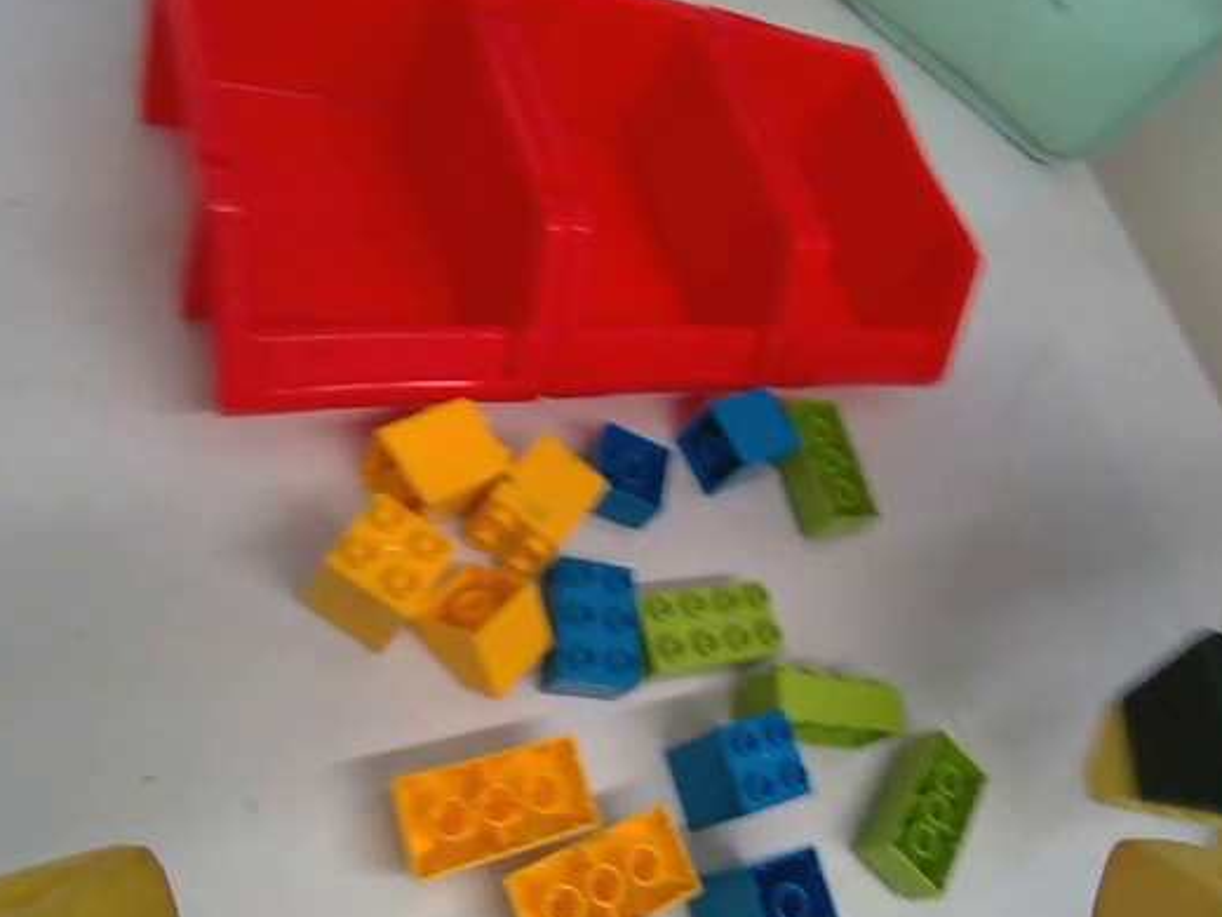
Q: How wide is the blue brick at pixel [743, 767] where the fingers would close on it? [centimeters] Round it.
A: 3 centimeters
Q: Report the longest visible dimension of the small green brick at pixel [828, 485]. [centimeters] Round it.
A: 7 centimeters
